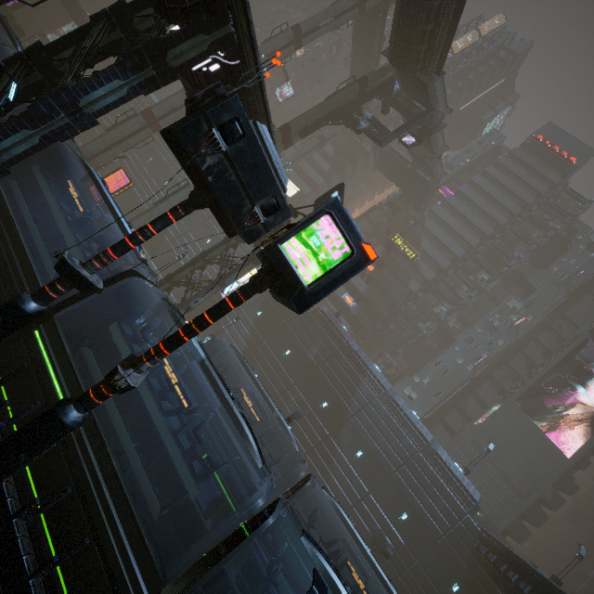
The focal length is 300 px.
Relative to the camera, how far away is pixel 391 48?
78.3 ft

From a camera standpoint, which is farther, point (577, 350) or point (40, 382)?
point (577, 350)

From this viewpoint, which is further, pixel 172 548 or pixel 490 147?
pixel 490 147

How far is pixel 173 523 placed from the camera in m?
9.31

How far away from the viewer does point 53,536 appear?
746 cm

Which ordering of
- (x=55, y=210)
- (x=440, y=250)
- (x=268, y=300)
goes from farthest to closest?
(x=440, y=250), (x=268, y=300), (x=55, y=210)

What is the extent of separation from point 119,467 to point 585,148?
239 ft

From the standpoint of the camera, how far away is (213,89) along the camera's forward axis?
583 cm

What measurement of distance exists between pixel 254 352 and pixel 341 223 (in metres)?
29.8

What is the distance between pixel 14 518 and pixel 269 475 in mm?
9766

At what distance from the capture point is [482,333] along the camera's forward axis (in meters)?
43.5

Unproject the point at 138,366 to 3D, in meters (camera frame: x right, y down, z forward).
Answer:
(-2.70, 1.18, 5.06)

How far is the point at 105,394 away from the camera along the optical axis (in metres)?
4.97

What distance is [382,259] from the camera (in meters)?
45.7

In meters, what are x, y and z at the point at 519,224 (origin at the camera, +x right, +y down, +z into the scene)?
(36.65, -12.01, 48.97)

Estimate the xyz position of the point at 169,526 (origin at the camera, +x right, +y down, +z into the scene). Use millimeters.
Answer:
(-3907, 7033, 9094)

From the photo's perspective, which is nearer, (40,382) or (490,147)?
(40,382)

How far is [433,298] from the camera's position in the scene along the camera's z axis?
151 ft

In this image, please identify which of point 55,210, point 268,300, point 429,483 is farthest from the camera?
point 268,300

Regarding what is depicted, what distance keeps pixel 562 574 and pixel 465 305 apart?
1797 inches

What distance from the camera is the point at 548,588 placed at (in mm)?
17688

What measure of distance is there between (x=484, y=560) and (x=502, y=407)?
20.4m

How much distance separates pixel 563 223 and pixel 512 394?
1125 inches
